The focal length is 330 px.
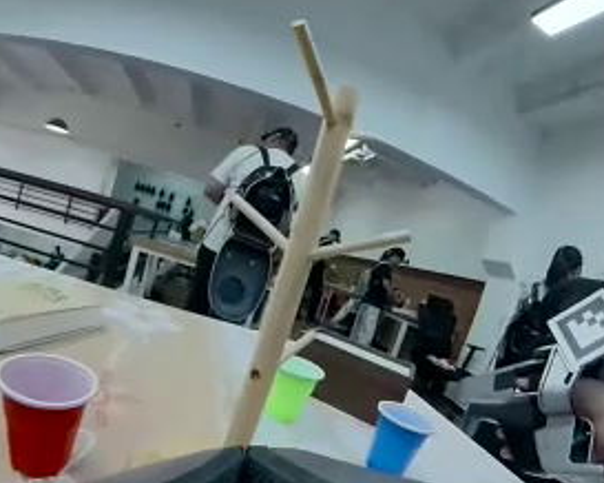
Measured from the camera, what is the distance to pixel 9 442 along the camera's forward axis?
0.515ft

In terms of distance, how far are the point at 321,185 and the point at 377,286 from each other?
4.192 m

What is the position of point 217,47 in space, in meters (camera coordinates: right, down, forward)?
(-0.659, -1.672, 2.643)

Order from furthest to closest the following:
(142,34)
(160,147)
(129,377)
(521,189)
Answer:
(160,147), (521,189), (142,34), (129,377)

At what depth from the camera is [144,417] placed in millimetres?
302

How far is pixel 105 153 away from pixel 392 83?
358.9cm

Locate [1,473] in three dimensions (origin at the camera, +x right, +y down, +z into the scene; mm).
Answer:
(-214, 165, 146)

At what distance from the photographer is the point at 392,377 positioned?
0.500 m

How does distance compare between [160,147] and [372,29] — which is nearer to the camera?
[372,29]

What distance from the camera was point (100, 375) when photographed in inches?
13.74

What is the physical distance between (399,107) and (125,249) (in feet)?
9.207

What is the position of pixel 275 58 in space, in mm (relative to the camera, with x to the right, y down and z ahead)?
(-189, -1595, 2789)

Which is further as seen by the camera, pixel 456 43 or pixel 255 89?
pixel 456 43

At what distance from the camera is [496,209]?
3.743 meters

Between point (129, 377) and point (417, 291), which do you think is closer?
point (129, 377)

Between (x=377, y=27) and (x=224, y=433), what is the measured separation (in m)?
3.641

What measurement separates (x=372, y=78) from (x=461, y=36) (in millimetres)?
1179

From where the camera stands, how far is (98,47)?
233.9 cm

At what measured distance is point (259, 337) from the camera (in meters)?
0.235

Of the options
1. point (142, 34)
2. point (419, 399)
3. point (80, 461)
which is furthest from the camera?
point (142, 34)

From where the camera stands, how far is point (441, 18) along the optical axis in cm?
305.2

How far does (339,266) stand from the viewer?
534.2 centimetres

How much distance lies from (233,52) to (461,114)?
7.566ft
